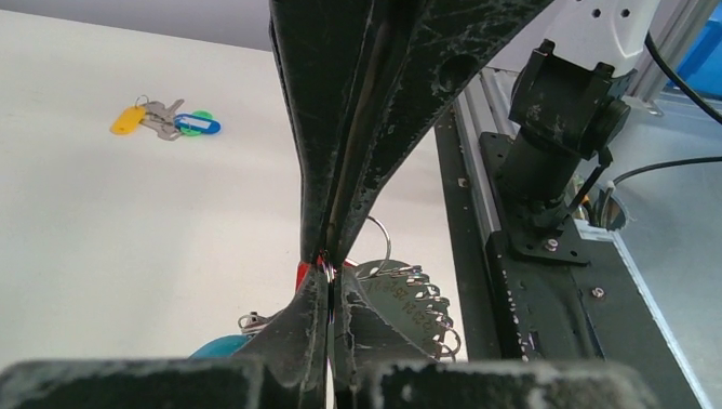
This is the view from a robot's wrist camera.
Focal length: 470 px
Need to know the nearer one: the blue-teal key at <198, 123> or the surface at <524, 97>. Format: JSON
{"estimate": "surface at <524, 97>"}
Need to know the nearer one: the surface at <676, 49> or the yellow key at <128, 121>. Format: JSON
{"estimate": "yellow key at <128, 121>"}
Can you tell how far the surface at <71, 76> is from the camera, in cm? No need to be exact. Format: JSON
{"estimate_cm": 53}
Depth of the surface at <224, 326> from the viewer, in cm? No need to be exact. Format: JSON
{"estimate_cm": 31}
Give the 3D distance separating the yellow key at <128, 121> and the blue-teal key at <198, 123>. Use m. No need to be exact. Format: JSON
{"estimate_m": 0.07}
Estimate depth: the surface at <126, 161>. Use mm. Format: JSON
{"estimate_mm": 426}
